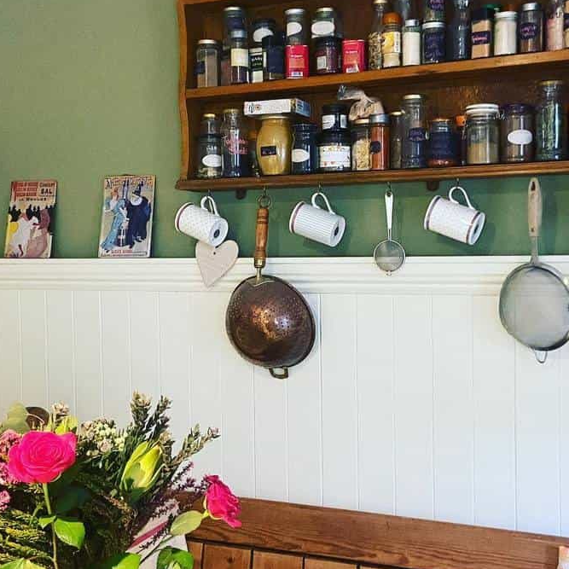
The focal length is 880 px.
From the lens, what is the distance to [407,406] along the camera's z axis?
209 cm

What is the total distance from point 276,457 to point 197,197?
0.70 m

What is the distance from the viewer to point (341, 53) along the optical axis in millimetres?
2077

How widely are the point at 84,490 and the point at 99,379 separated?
4.35 ft

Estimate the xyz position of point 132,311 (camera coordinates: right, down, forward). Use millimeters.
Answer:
(-409, 74, 2371)

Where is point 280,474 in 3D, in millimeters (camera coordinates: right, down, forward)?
(-11, 480, 2227)

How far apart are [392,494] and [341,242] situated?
0.62 m

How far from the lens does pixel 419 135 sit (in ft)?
6.52

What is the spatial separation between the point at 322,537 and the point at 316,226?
74 centimetres

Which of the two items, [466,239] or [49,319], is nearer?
[466,239]

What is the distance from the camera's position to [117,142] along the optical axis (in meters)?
2.42

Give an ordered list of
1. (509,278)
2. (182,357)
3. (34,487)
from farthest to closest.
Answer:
(182,357)
(509,278)
(34,487)

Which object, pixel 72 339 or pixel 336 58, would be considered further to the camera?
pixel 72 339

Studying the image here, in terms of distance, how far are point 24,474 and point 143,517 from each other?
0.22m

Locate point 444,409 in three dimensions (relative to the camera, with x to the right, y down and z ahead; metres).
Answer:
(0.37, 0.29, 2.05)

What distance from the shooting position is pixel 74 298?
2445mm

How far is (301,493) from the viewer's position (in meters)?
2.21

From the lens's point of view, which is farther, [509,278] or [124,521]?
[509,278]

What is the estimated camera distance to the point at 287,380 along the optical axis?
7.25 ft

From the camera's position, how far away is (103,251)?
7.89ft

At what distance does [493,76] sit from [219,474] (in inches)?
47.1

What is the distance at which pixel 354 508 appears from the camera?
2150 millimetres

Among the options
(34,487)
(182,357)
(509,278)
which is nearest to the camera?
(34,487)
